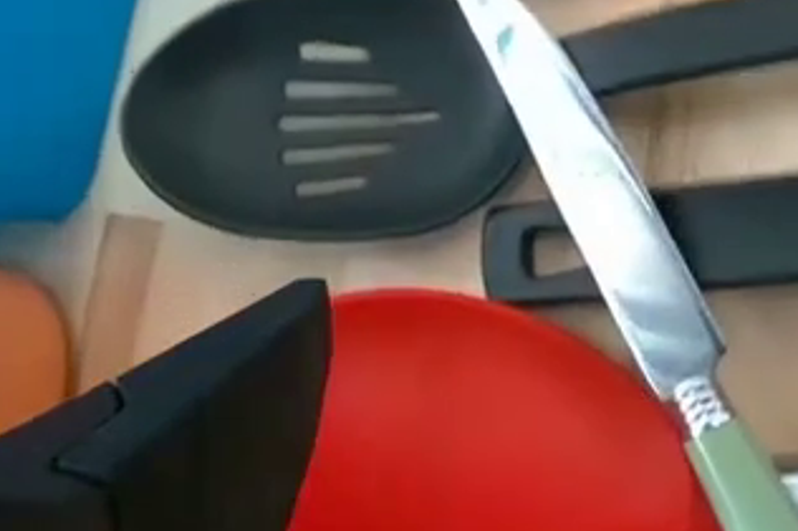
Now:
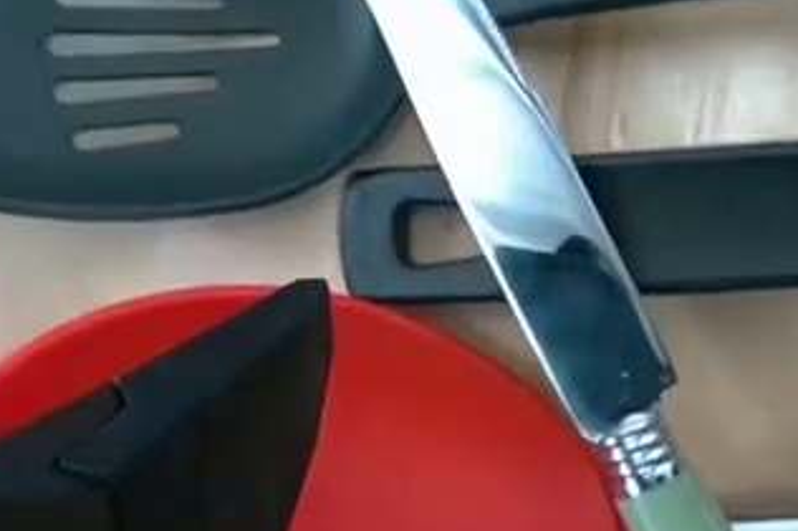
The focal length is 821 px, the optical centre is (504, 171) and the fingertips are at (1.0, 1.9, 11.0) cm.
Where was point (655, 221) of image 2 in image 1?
[716, 234]
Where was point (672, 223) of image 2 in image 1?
[730, 235]
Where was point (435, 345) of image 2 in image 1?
[550, 336]
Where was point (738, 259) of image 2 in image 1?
[778, 253]
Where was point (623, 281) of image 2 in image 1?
[689, 282]
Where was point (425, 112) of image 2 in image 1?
[542, 162]
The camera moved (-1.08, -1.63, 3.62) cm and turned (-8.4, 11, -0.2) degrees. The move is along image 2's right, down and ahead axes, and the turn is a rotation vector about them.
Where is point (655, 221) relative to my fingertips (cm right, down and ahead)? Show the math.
Match in image 1: (716, 234)
Lens distortion: small
With the camera's turn undone = (716, 234) rotated by (8.4, -11, 0.2) degrees = (554, 113)
Shift in y = 113 − 221 = -108 px
Pixels from centre = 113 − 171 = -58 px
Depth = (focal length × move down − pixels from centre × move ahead) / shift = (821 × (-1.63) − (-58) × 3.62) / (-108) = (-1338.23 − (-209.96)) / (-108) = -1128.27 / (-108) = 10.4 cm
Right of the camera = (x − centre x) × depth / focal length = (655 − 504) × 10.4 / 821 = 1.9 cm
Down from the camera = (y − centre y) × depth / focal length = (221 − 171) × 10.4 / 821 = 0.6 cm
From the fingertips = (right, down, depth) − fingertips = (1.9, 0.6, 10.4) − (1.0, 1.9, 11.0) = (0.9, -1.3, -0.6) cm
Would closing now pinch that exact spot? maybe
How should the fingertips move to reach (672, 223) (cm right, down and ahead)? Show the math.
Match in image 1: (730, 235)
Lens distortion: small
With the camera's turn undone = (730, 235) rotated by (8.4, -11, 0.2) degrees = (567, 114)
Shift in y = 114 − 223 = -109 px
Pixels from centre = 114 − 171 = -57 px
Depth = (focal length × move down − pixels from centre × move ahead) / shift = (821 × (-1.63) − (-57) × 3.62) / (-109) = (-1338.23 − (-206.34)) / (-109) = -1131.89 / (-109) = 10.4 cm
Right of the camera = (x − centre x) × depth / focal length = (672 − 504) × 10.4 / 821 = 2.1 cm
Down from the camera = (y − centre y) × depth / focal length = (223 − 171) × 10.4 / 821 = 0.7 cm
From the fingertips = (right, down, depth) − fingertips = (2.1, 0.7, 10.4) − (1.0, 1.9, 11.0) = (1.1, -1.2, -0.6) cm
Would closing now pinch that exact spot? maybe
